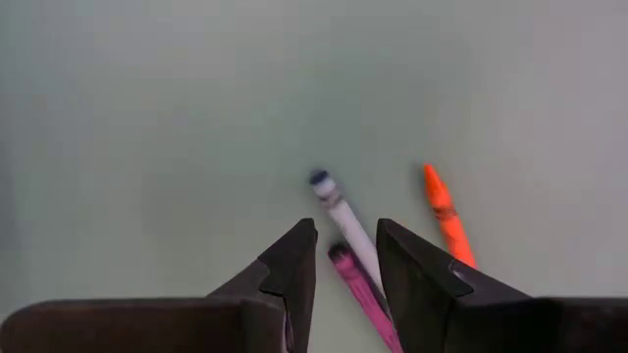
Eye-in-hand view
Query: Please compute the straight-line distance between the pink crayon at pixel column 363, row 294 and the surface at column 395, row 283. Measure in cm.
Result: 3.9 centimetres
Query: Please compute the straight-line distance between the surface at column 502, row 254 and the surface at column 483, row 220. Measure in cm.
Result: 2.1 centimetres
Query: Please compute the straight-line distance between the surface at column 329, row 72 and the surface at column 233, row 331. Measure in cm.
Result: 7.9 centimetres
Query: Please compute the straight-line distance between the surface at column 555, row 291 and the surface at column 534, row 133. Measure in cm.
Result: 8.0 centimetres
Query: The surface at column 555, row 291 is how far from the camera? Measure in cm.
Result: 14.6 centimetres
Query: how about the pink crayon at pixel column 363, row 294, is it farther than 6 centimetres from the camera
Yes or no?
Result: Yes
